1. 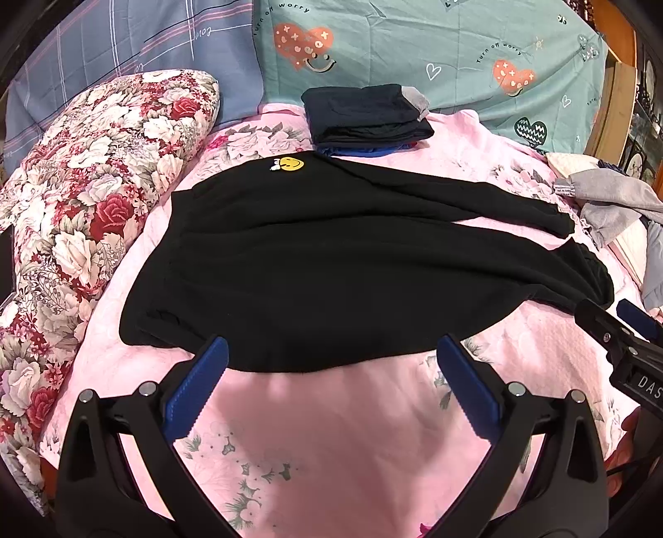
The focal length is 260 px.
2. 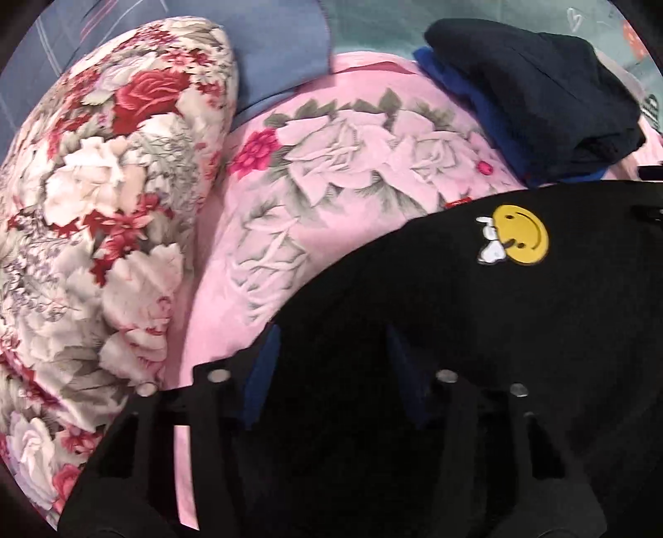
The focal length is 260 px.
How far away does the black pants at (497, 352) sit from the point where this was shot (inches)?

3.7 inches.

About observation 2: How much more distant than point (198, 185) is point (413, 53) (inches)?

1.9 inches.

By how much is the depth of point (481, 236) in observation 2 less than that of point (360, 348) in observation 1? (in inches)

3.3 inches.

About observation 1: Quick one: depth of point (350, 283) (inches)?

9.9 inches.

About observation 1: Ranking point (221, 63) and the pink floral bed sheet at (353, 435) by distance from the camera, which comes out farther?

Point (221, 63).

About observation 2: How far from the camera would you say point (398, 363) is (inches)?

3.7 inches.

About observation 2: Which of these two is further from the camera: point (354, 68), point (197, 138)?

Point (354, 68).

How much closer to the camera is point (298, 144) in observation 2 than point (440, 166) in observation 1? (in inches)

9.6 inches.

